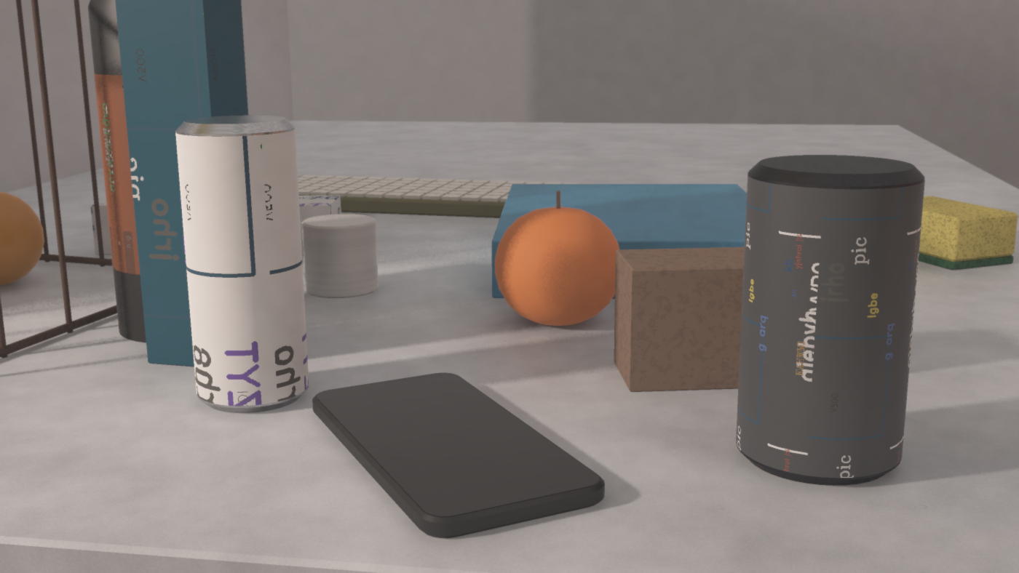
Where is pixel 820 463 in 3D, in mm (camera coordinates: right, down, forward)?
(120, 68, 420)

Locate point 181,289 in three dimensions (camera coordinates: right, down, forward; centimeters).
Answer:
(-17.1, 0.2, 56.8)

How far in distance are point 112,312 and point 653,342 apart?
34.8 cm

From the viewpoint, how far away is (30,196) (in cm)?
115.1

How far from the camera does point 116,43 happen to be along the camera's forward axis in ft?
1.91

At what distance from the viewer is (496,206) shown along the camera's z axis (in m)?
1.00

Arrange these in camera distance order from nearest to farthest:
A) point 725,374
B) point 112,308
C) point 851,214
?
1. point 851,214
2. point 725,374
3. point 112,308

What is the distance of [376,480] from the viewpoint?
1.404 ft

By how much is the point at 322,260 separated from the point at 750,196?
361mm

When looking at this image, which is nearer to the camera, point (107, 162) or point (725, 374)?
point (725, 374)

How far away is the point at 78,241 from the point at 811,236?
694mm

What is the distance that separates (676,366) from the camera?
531mm

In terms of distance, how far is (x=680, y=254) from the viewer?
1.810ft

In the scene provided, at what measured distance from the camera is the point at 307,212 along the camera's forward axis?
2.766ft

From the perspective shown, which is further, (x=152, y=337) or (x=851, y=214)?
(x=152, y=337)

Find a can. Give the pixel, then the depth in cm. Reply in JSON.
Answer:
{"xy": [244, 260], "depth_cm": 48.8}

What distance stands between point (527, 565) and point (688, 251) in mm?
237

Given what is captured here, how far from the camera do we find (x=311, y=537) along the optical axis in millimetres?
386

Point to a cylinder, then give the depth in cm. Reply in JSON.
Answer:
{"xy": [340, 255], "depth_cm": 71.1}
